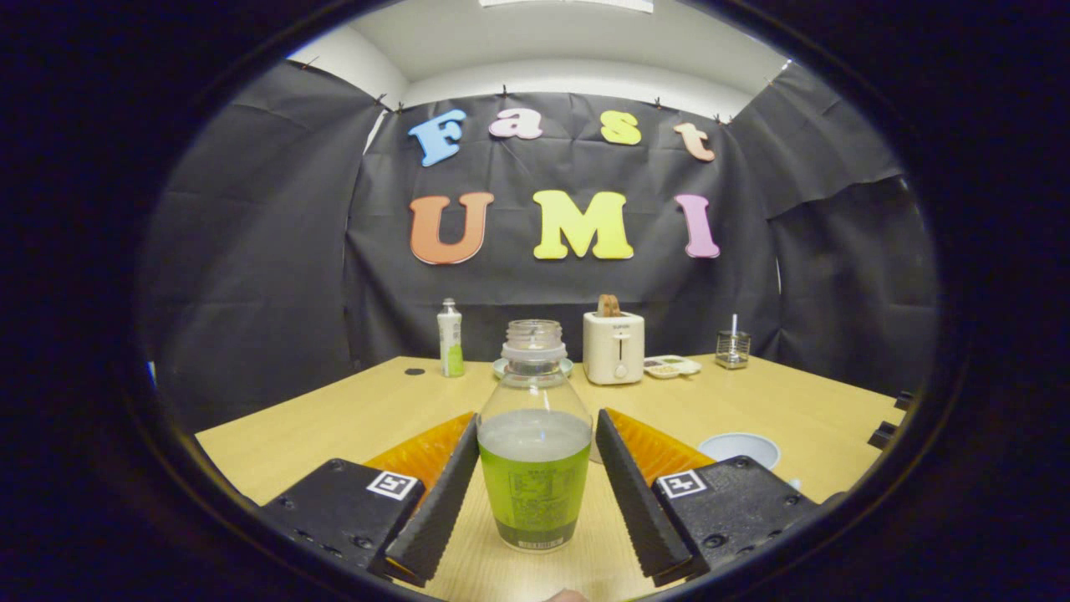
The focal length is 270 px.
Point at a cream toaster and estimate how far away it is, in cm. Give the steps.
Pixel: (611, 333)
Opposite edges: (583, 348), (644, 348)
Span in the image = 644 − 583 = 61 px
Physical span ≈ 13.6 cm
Distance from the camera = focal length × physical span / span in the image = 270 × 13.6 / 61 = 60.2 cm
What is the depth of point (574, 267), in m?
0.884
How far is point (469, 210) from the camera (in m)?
0.887
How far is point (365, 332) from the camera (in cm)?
83.3
